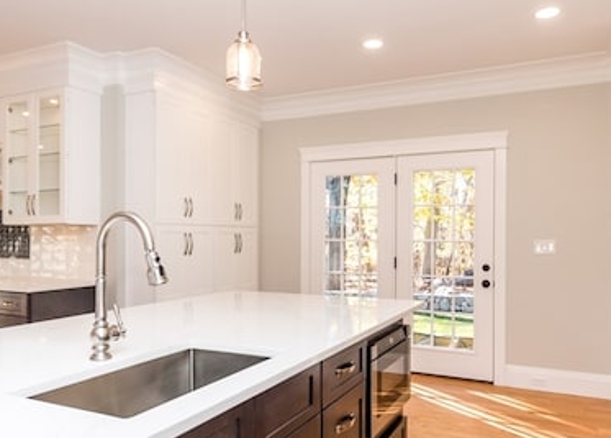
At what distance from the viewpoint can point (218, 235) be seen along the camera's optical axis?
15.0 ft

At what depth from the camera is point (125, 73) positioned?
13.3 ft

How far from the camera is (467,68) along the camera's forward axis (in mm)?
4005

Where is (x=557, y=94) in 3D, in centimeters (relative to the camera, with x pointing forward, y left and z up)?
(386, -203, 100)

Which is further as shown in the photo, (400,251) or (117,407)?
(400,251)

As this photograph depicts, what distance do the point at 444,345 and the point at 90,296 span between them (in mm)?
2957

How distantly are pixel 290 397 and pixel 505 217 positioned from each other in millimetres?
3154

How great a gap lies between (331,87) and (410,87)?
733 mm

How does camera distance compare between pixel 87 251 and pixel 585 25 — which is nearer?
pixel 585 25

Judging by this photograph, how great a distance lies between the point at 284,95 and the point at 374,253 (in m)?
1.78

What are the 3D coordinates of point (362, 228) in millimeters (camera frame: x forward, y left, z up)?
(4708, -559, -93)

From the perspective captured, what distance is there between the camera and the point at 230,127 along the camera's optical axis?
4781 mm

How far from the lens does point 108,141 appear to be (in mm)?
4168

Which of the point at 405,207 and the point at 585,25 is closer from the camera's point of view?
the point at 585,25

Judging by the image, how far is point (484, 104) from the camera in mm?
4156

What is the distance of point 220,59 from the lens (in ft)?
13.2

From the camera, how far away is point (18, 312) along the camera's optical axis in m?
3.59

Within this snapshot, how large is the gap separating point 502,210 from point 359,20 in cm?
195

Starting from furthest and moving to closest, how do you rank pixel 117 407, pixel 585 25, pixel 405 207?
pixel 405 207 → pixel 585 25 → pixel 117 407

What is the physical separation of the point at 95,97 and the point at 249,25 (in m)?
1.56

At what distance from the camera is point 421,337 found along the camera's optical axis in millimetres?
4386

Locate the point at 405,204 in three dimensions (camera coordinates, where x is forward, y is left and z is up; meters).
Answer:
(4.47, -0.92, 0.13)

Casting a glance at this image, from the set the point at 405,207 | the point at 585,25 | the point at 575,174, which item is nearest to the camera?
the point at 585,25
